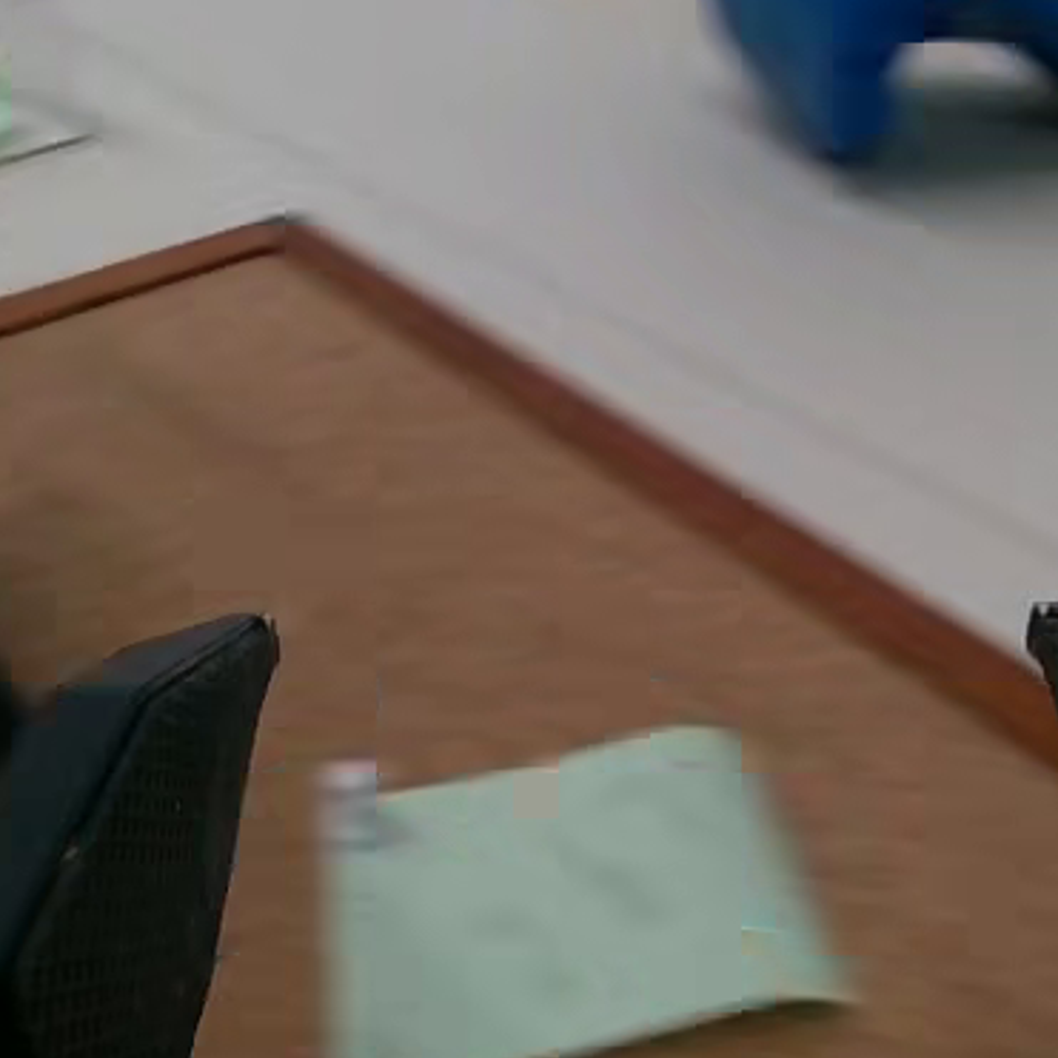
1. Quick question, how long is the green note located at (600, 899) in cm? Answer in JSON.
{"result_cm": 7.2}
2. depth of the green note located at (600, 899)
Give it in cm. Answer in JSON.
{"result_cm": 17.0}
